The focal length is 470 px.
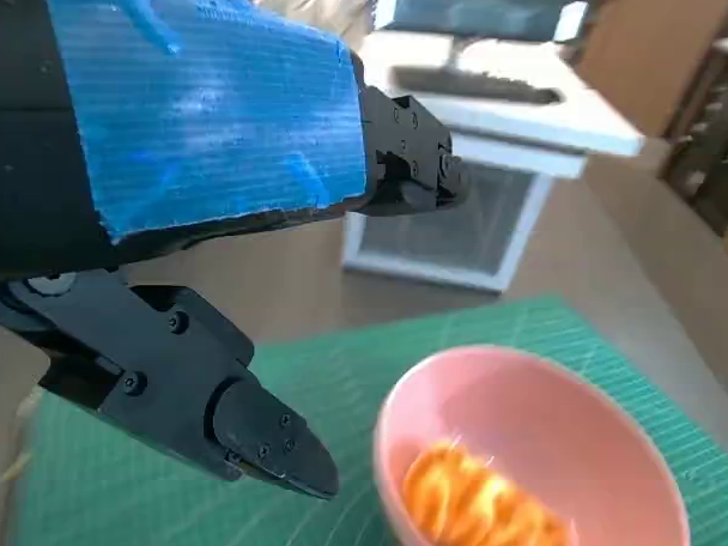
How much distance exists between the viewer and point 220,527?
32.5 centimetres

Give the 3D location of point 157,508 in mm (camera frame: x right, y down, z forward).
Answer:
(-145, 165, 328)

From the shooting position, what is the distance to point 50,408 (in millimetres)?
373

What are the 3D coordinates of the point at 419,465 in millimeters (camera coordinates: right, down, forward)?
(38, 130, 317)

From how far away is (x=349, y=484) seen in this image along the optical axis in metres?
0.365

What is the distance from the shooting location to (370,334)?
503 millimetres

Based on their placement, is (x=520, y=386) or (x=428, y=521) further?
(x=520, y=386)

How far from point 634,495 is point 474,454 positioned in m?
0.113

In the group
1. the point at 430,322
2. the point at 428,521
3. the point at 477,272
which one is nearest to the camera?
the point at 428,521

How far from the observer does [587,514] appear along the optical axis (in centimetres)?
33.2

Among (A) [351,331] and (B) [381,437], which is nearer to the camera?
(B) [381,437]

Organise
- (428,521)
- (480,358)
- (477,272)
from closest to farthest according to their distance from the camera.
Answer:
1. (428,521)
2. (480,358)
3. (477,272)

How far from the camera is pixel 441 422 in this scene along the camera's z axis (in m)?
0.371

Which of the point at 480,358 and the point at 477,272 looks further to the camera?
the point at 477,272

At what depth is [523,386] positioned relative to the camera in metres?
0.380

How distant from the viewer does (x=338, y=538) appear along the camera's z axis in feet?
1.086

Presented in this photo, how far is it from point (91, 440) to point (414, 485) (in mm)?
249

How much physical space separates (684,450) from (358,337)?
33.0cm

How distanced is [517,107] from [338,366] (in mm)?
842

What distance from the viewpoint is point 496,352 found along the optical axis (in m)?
0.380

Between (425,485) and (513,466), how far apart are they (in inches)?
4.50

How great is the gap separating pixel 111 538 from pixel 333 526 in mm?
148

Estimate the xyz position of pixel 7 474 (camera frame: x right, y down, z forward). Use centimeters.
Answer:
(-25.0, 14.2, 32.8)
